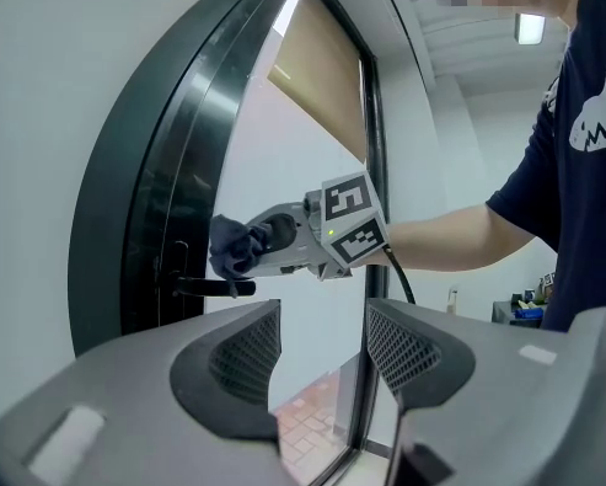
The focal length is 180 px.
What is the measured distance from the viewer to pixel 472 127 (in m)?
0.986

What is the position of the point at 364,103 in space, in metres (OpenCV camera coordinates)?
(0.349, -0.803, 0.858)

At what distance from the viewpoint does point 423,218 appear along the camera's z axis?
0.780 meters

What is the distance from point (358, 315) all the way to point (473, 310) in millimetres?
953

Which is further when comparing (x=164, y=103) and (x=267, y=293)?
(x=267, y=293)

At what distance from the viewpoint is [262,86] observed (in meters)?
0.343

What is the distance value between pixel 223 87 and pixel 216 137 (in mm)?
101

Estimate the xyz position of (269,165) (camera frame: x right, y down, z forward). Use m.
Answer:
(-0.077, -0.171, 0.389)

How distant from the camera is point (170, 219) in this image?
0.734ft

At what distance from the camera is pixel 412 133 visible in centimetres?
82.0

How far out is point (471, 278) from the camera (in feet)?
3.199

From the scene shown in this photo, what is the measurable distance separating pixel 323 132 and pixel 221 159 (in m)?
0.395

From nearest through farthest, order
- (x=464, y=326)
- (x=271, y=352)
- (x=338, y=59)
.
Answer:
(x=464, y=326) < (x=271, y=352) < (x=338, y=59)

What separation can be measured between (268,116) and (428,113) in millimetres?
1000

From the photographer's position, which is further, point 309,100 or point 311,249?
point 309,100

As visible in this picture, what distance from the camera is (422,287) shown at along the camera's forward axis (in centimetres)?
76.6

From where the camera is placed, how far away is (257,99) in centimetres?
34.0

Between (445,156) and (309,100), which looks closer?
(309,100)

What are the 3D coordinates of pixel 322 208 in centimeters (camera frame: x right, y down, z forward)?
(2.1, -3.7, 19.7)

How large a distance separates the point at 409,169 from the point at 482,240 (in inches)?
31.36

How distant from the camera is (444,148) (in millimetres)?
1132

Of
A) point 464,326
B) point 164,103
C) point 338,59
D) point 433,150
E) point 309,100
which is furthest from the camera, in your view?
point 433,150

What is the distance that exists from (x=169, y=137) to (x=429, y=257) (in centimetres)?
39.8
